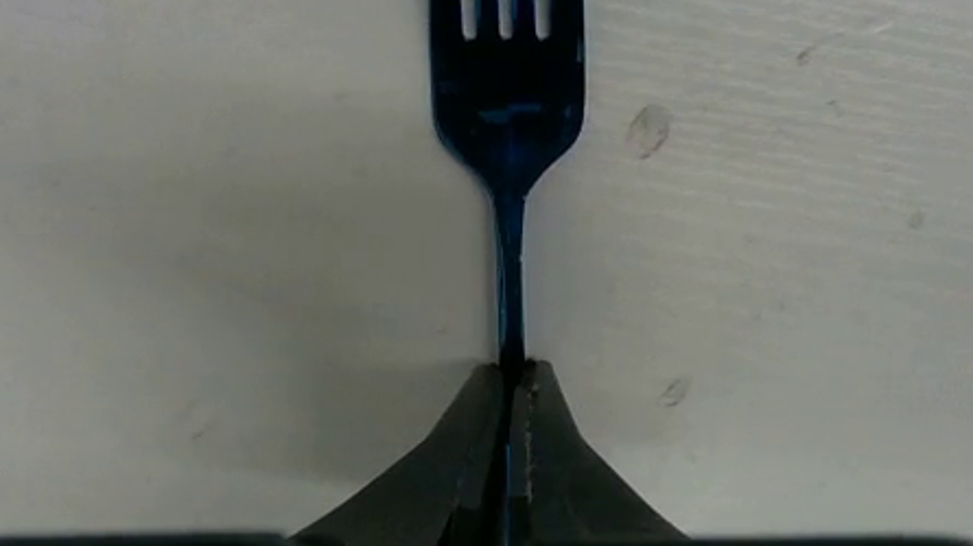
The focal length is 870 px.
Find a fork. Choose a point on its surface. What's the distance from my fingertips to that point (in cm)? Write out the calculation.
Where the fingertips would meet: at (516, 386), depth ≈ 14.9 cm
Fork: at (506, 92), depth ≈ 13.2 cm
Ahead = object depth - fingertip depth = 13.2 - 14.9 = -1.7 cm
Right of the fingertips ≈ -0.1 cm
Down from the fingertips ≈ -4.7 cm
Total distance = √(ahead² + right² + down²) = √((-1.7)² + (-0.1)² + (-4.7)²) = 5.0 cm
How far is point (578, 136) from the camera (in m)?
0.139
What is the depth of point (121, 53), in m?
0.135
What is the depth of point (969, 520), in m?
0.162
